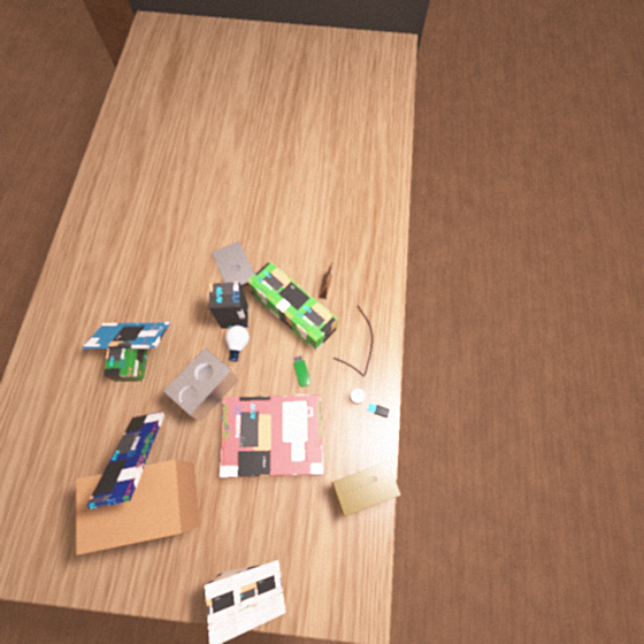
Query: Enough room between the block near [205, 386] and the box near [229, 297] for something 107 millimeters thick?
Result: no
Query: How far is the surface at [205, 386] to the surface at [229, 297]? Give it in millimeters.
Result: about 136 millimeters
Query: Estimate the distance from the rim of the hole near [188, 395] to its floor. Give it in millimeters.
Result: about 6 millimeters
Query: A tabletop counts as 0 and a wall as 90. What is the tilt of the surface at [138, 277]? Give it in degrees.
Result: about 0°
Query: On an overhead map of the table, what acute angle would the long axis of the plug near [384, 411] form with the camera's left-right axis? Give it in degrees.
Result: about 19°
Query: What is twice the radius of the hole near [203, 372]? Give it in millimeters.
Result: about 27 millimeters
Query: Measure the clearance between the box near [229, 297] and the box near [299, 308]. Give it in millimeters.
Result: about 18 millimeters
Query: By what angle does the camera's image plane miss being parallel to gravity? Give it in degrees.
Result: about 69°
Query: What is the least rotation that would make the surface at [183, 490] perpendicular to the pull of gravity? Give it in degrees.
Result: about 89°
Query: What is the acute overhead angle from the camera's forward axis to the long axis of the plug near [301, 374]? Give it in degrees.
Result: about 18°
